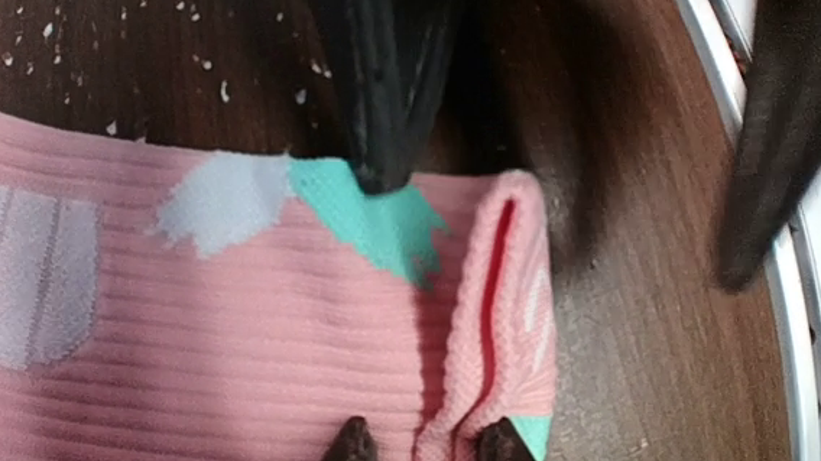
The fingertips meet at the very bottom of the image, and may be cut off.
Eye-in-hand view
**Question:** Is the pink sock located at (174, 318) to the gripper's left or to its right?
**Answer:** left

